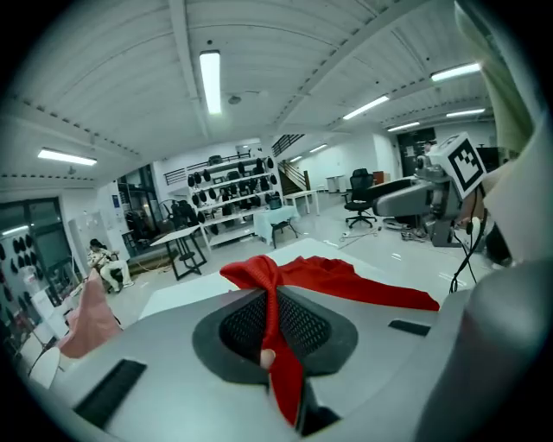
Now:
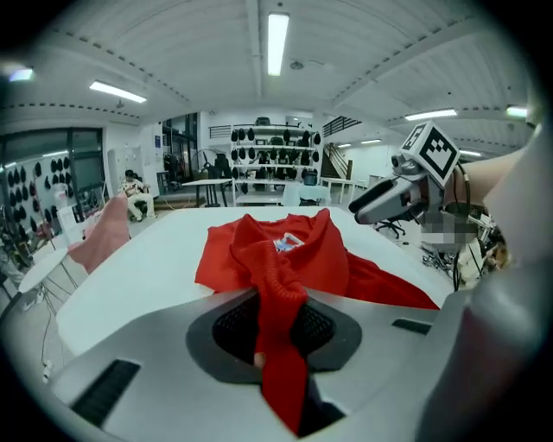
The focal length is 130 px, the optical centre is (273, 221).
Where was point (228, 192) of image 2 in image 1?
[198, 237]
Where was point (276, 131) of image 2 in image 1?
[230, 166]
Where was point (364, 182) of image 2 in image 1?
[323, 186]
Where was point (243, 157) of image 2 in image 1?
[204, 199]
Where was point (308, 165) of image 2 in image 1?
[269, 189]
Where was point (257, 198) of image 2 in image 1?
[230, 235]
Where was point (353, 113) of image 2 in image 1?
[296, 128]
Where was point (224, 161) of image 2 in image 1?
[186, 206]
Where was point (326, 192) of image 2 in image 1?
[293, 210]
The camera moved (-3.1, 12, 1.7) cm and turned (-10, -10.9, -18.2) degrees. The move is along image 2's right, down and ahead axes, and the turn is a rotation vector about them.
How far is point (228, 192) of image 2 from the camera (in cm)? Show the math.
Same point in image 1: (198, 237)
Lens distortion: too large to triangulate
Depth by eye ≈ 408.2 cm
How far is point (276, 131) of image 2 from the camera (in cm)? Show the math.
Same point in image 1: (230, 166)
Lens distortion: too large to triangulate
Depth by eye ≈ 262.2 cm
